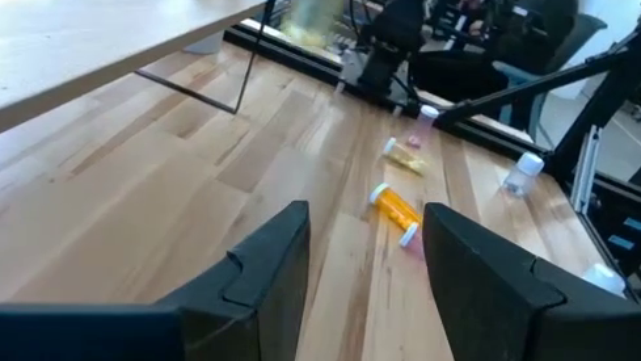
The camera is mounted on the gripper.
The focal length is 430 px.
To bring the tool in line with the orange bottle located at (383, 198), nudge it right.
Looking through the camera, the orange bottle located at (383, 198) is about 46.8 cm away.
